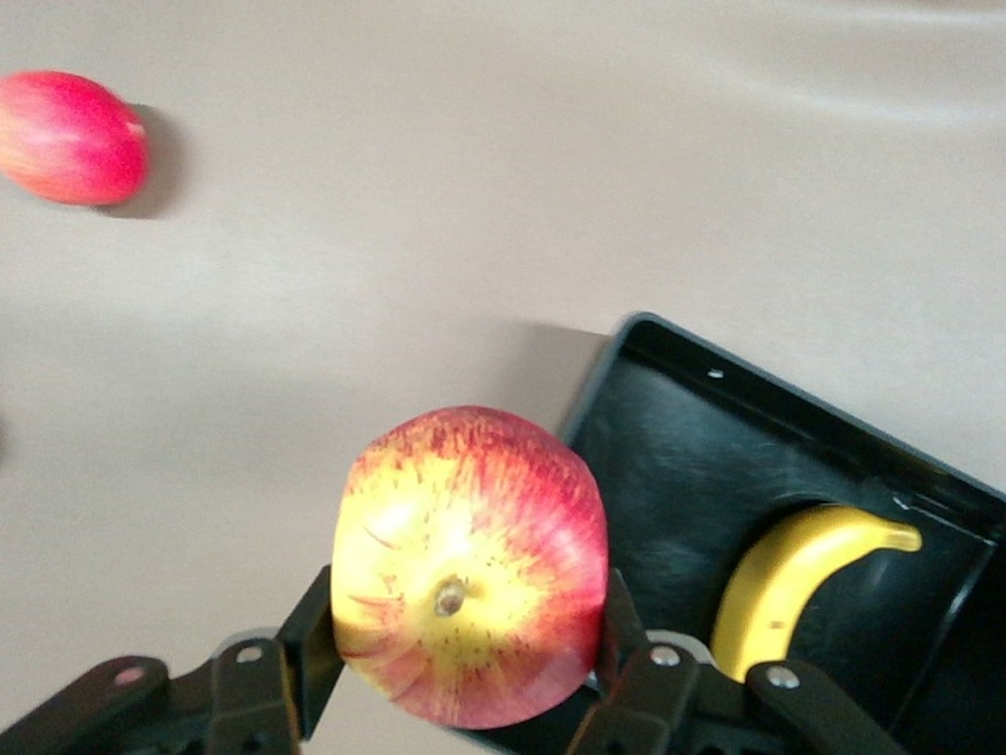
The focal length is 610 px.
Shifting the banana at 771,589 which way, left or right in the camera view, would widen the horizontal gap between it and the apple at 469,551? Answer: right
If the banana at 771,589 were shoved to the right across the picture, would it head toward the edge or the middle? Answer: the edge
